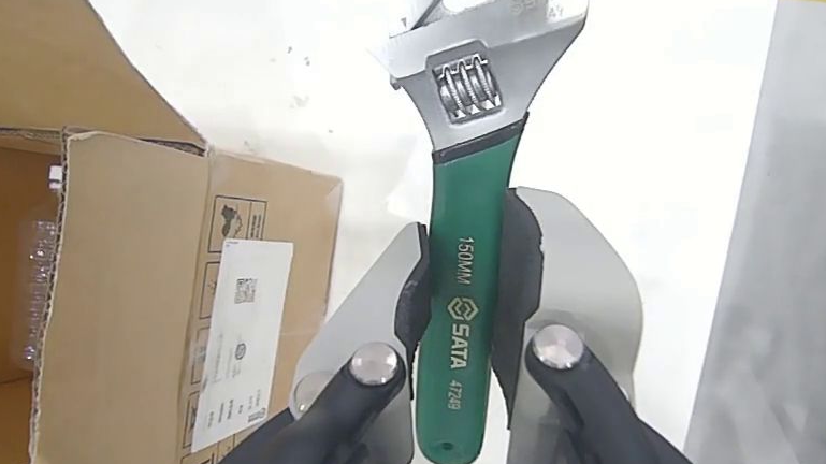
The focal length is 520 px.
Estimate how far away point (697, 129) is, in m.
0.362
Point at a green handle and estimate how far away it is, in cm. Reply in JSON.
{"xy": [471, 184], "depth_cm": 11.2}
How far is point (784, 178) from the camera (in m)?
0.887
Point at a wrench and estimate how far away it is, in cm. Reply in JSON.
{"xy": [471, 70], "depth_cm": 10.2}
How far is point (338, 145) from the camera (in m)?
0.434
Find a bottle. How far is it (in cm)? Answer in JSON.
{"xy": [41, 228], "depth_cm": 45.6}
